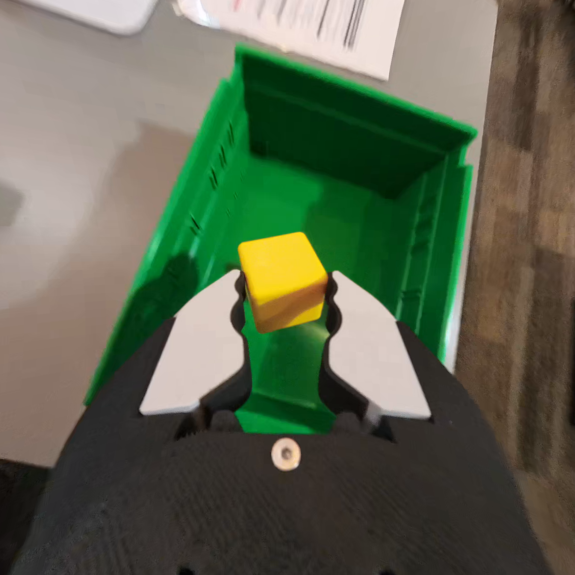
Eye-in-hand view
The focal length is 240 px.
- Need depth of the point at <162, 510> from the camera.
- It's roughly 4.3 centimetres from the lens.
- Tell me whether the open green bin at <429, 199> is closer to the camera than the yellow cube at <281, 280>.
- no
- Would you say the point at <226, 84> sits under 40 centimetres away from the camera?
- yes
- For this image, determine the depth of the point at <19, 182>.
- Roughly 25.1 centimetres from the viewpoint.
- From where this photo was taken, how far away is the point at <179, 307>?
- Its depth is about 21.1 centimetres.
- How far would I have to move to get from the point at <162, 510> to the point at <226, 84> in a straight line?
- Close to 24.3 centimetres.
